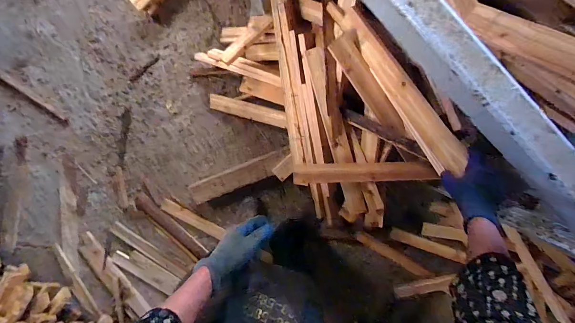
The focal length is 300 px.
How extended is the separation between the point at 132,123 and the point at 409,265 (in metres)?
1.118

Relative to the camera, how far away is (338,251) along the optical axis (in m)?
1.104

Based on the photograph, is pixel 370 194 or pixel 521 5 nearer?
pixel 521 5

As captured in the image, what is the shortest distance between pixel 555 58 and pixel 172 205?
1.139m

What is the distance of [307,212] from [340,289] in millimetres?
299

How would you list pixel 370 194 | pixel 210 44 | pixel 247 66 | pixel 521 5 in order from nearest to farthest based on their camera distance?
pixel 521 5 < pixel 370 194 < pixel 247 66 < pixel 210 44

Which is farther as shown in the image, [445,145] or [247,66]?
[247,66]

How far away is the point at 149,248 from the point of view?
3.843 feet

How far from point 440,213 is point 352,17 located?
2.226 ft

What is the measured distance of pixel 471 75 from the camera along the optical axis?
32.1 cm

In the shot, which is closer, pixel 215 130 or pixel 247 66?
pixel 247 66

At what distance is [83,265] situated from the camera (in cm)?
116.2

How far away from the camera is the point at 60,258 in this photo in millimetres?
1154

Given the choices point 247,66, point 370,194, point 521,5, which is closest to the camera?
point 521,5

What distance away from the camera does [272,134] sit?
1.093m

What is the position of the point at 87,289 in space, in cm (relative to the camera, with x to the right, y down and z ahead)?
(-75.7, 48.8, 115.0)

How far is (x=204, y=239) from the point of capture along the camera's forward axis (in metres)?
1.137

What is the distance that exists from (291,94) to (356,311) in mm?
776

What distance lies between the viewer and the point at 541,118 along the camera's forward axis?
328mm

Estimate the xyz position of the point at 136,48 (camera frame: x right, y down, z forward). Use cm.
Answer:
(-54.7, -40.9, 109.8)

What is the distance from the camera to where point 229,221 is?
3.688ft

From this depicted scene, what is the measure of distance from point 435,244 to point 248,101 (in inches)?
31.24

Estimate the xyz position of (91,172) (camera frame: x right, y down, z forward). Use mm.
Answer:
(-753, 43, 1163)
